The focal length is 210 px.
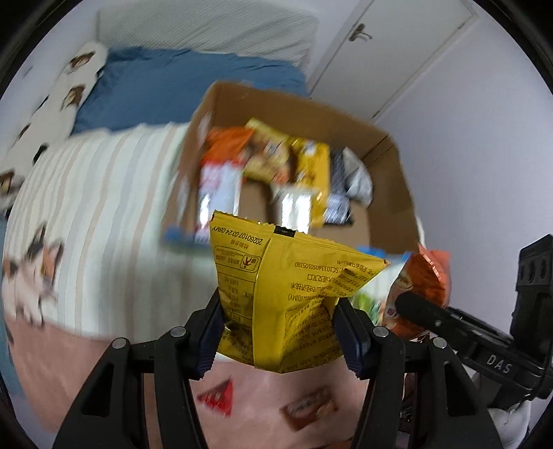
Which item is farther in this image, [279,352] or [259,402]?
[259,402]

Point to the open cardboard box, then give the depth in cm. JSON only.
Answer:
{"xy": [391, 193], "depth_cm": 32.7}

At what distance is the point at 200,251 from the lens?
0.268 metres

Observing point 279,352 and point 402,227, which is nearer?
point 279,352

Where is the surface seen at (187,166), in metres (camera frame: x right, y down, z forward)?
(-0.111, -0.088, 0.230)

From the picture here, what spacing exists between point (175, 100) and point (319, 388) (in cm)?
106.2

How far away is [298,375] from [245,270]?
26.5 centimetres

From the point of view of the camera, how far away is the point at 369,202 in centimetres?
36.9

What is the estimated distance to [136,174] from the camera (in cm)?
25.4

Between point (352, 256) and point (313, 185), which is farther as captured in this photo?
point (313, 185)

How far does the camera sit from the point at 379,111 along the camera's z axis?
181.7 cm

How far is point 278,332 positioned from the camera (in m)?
0.095

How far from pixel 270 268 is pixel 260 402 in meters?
0.277

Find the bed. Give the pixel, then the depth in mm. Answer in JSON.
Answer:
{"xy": [100, 193], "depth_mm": 231}

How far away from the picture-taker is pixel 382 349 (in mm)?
63

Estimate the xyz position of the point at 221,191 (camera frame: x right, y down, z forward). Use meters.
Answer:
(-0.077, -0.064, 0.268)

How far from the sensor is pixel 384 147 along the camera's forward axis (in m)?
0.336

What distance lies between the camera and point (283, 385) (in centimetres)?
26.0

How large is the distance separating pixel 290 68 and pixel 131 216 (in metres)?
1.323
